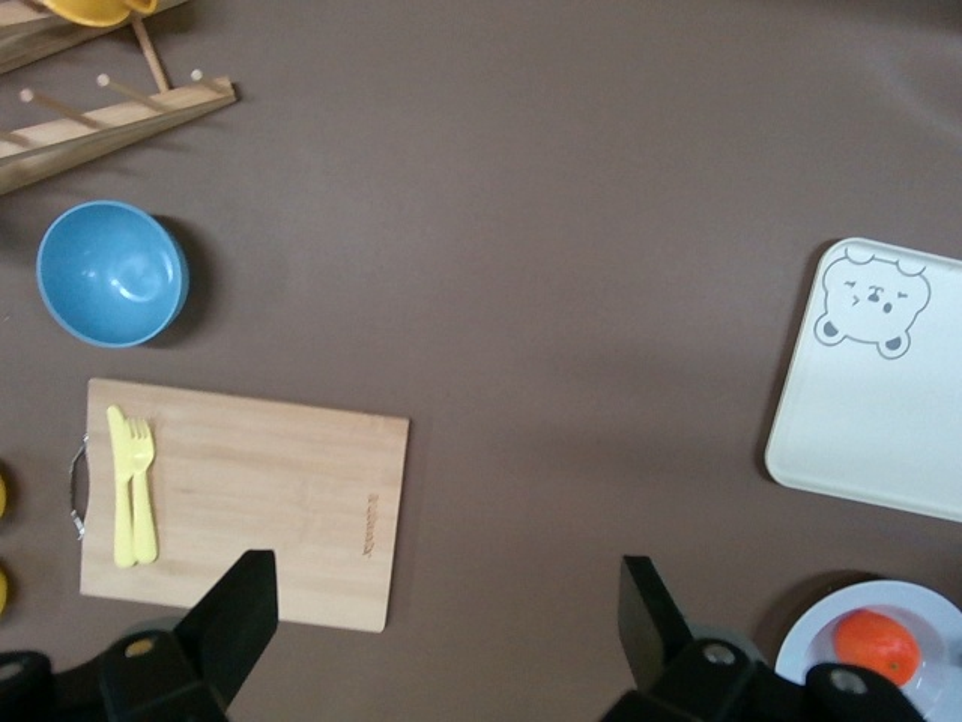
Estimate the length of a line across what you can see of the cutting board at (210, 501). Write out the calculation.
Physical span ≈ 32.6 cm
Edges: (89, 486), (396, 526)
Span in the image = sqrt((396 - 89)^2 + (526 - 486)^2) = 310 px
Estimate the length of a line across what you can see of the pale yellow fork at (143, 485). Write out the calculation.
Physical span ≈ 15.5 cm
Edges: (140, 418), (147, 562)
Span in the image = sqrt((147 - 140)^2 + (562 - 418)^2) = 144 px
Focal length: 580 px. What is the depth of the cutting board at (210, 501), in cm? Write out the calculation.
Distance = focal length * physical span / span in the image = 580 * 32.6 / 310 = 61.0 cm
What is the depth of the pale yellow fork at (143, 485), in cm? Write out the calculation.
Distance = focal length * physical span / span in the image = 580 * 15.5 / 144 = 62.4 cm
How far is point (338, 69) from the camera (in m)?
0.567
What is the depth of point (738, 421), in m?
0.618
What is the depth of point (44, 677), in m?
0.103
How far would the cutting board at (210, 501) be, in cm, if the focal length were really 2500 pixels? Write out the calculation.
Distance = focal length * physical span / span in the image = 2500 * 32.6 / 310 = 262.9 cm
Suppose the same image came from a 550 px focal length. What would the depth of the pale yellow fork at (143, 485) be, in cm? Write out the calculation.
Distance = focal length * physical span / span in the image = 550 * 15.5 / 144 = 59.2 cm
